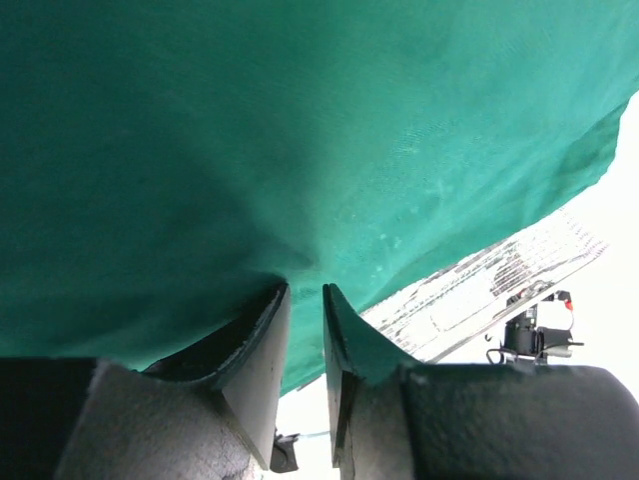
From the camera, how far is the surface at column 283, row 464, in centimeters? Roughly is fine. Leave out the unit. 82
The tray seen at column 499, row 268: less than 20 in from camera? yep
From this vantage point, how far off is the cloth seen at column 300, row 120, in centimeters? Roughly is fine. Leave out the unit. 9
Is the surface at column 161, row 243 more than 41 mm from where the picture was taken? yep
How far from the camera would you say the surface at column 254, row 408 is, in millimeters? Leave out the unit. 84
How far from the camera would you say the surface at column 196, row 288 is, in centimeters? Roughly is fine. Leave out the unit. 11
